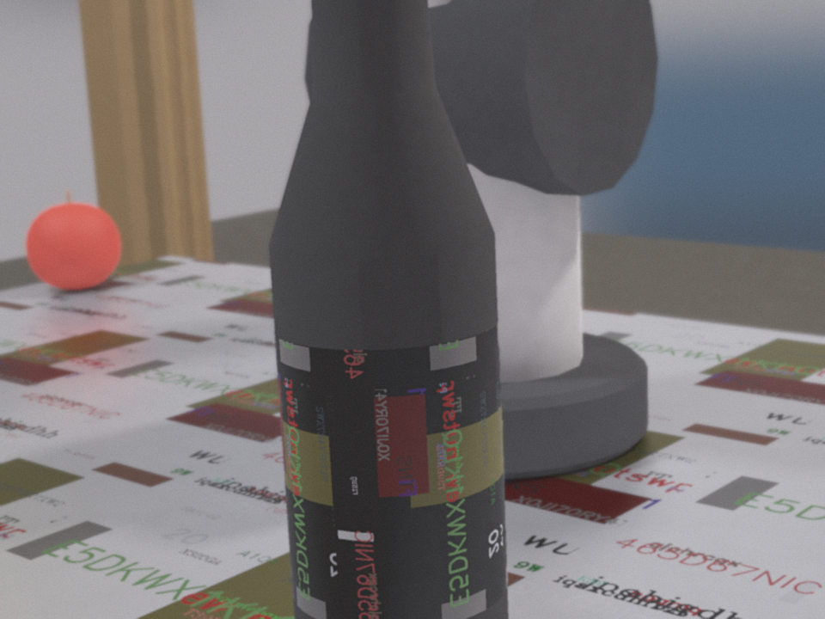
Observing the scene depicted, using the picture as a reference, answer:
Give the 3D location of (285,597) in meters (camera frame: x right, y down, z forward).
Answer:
(-0.044, 0.099, 0.494)

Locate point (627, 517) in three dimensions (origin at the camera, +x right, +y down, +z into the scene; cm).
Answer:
(8.3, 8.1, 55.2)

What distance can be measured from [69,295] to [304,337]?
2.370ft

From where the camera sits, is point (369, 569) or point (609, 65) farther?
point (609, 65)

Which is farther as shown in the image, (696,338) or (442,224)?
(696,338)

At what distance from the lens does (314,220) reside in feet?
1.167

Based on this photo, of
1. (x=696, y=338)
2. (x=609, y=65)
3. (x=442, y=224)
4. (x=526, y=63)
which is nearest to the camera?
(x=442, y=224)

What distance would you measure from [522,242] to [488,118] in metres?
0.062

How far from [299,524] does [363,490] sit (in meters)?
0.026

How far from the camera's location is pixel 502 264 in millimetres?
610

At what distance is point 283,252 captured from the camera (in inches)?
14.27

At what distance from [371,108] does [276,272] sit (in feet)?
0.162

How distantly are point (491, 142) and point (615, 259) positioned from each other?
4884mm

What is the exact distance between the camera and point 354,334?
1.163 feet

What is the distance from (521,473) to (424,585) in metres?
0.236

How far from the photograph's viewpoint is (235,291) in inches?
40.71

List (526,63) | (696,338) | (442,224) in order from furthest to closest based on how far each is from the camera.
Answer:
(696,338), (526,63), (442,224)

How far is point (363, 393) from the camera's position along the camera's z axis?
0.357 metres

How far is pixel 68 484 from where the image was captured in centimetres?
62.4

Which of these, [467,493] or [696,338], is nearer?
[467,493]

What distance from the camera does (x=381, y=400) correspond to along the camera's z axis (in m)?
0.357

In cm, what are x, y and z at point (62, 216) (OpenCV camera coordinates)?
(-25.5, -6.8, 104.1)

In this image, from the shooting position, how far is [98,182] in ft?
14.084
